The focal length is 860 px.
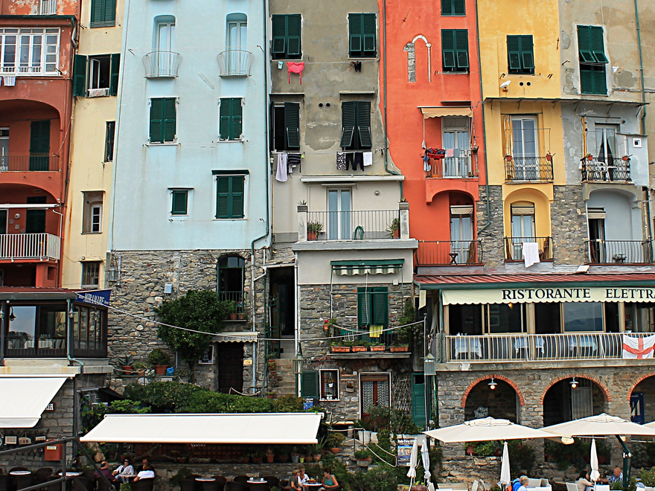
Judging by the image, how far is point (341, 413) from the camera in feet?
105

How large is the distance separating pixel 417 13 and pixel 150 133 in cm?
1238

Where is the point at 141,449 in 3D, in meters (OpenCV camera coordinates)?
(-5.65, 6.23, 27.14)

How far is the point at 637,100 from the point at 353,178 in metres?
12.8

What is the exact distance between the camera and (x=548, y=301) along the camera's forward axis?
93.0 feet

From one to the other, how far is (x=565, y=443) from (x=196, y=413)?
1112 centimetres

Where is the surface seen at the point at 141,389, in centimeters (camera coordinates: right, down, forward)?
(-619, 479, 2952)

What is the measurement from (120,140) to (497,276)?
1618 cm

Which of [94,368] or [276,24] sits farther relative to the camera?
[276,24]

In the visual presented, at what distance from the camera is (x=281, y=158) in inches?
1391

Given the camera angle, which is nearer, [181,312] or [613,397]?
[613,397]

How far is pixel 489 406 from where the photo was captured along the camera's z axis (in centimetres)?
3069

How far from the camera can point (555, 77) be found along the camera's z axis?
35.9m

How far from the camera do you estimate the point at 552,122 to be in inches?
1408

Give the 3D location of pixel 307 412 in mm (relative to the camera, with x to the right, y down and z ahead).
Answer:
(-583, 5121, 26892)

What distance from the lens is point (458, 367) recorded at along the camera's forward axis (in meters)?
27.6

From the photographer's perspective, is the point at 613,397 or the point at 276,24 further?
the point at 276,24

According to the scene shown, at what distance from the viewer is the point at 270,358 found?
34.1 m

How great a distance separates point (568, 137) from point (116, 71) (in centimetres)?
1921

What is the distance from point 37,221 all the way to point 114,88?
6.33m

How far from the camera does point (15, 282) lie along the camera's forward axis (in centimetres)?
3694
